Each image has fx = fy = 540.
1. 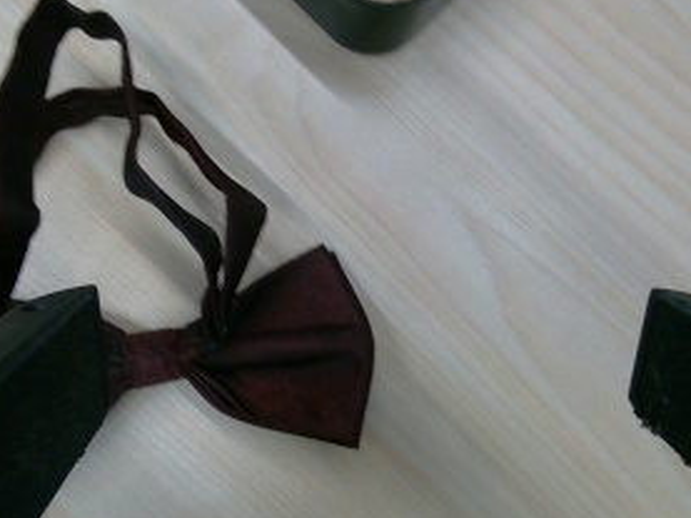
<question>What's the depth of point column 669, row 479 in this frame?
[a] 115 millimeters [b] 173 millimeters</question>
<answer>b</answer>
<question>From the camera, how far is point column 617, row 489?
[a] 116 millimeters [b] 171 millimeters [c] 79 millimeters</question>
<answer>b</answer>
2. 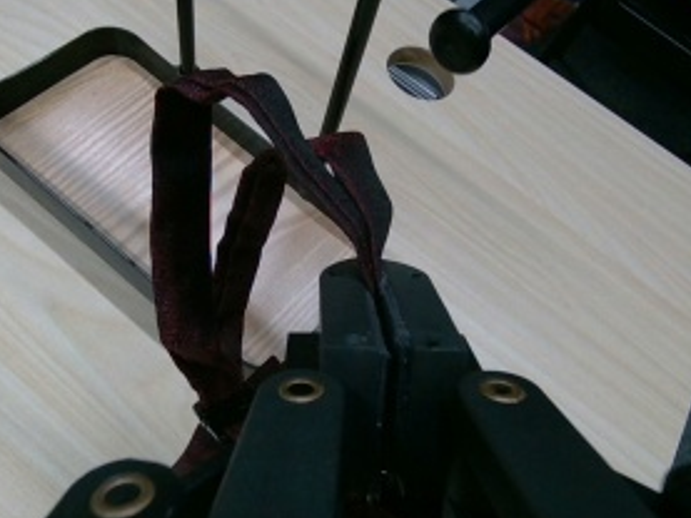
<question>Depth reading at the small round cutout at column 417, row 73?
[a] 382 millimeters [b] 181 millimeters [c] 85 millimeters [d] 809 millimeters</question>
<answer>a</answer>
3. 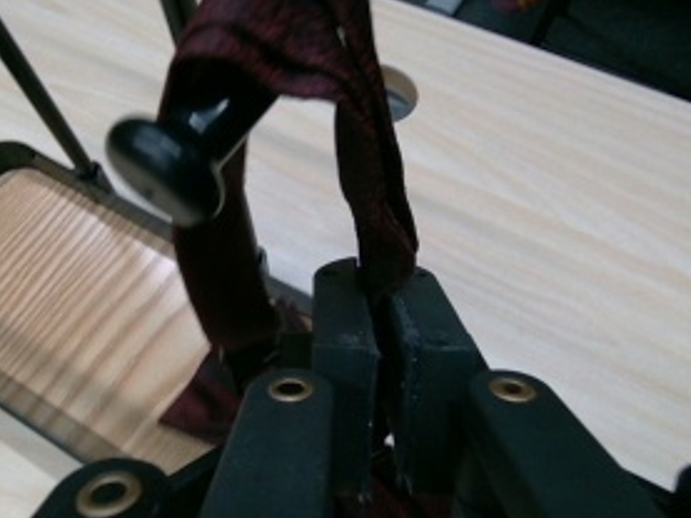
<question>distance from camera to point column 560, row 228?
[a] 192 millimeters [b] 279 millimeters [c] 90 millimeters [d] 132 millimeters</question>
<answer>b</answer>
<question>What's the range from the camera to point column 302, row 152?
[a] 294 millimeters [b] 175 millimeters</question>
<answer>a</answer>
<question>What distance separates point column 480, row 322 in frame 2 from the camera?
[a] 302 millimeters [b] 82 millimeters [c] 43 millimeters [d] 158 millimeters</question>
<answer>a</answer>
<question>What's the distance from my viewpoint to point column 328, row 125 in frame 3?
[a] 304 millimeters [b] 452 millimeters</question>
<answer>a</answer>
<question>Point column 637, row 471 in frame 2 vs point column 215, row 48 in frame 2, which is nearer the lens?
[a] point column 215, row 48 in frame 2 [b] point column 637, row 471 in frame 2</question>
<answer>b</answer>
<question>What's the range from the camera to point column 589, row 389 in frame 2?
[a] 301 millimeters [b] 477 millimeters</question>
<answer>a</answer>
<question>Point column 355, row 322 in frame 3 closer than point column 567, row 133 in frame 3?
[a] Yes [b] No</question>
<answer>a</answer>
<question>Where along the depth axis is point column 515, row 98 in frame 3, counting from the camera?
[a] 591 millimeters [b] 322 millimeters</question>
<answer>b</answer>
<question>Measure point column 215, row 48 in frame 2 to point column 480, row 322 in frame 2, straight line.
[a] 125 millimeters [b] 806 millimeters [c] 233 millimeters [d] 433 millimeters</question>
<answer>c</answer>
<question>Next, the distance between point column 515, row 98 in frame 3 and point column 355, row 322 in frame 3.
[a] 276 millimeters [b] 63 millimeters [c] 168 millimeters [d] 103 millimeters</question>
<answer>a</answer>
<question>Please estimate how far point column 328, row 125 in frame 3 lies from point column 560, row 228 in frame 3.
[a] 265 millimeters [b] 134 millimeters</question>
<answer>b</answer>
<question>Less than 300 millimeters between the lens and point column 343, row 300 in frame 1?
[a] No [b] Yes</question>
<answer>b</answer>
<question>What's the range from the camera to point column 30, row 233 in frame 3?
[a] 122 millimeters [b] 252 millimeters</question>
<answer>b</answer>
